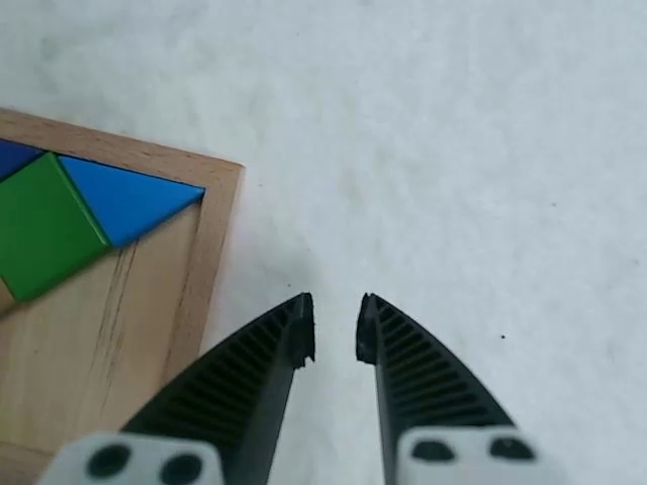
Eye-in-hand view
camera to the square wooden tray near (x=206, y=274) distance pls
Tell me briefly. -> The camera is 0.148 m from the square wooden tray near (x=206, y=274).
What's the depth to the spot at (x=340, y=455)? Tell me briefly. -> Maybe 0.152 m.
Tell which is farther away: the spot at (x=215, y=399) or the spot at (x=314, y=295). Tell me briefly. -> The spot at (x=314, y=295) is the more distant one.
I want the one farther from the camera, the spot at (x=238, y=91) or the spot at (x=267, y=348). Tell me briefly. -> The spot at (x=238, y=91) is further away.
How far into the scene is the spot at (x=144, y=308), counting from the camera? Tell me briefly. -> Around 0.151 m.
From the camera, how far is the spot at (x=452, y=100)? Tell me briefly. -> Maybe 0.150 m.
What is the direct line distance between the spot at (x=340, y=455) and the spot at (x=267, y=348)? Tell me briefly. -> Estimated: 0.066 m.
